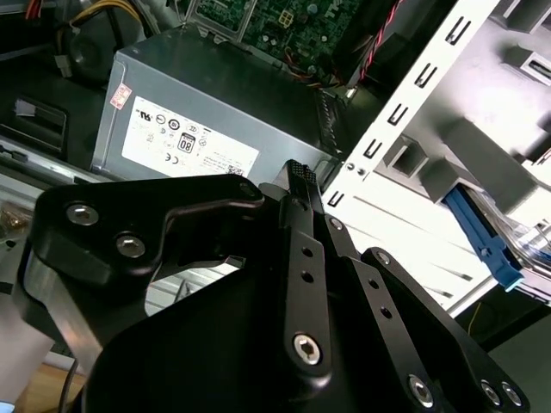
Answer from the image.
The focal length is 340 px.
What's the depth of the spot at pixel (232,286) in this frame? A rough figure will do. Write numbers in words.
Eight centimetres.

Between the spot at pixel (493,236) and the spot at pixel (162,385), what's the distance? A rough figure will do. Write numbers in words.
Thirty-one centimetres.

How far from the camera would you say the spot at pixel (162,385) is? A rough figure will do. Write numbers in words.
Five centimetres.

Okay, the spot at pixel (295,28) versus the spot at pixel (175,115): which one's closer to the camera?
The spot at pixel (175,115).

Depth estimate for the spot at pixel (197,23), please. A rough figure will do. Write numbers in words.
Twenty-eight centimetres.

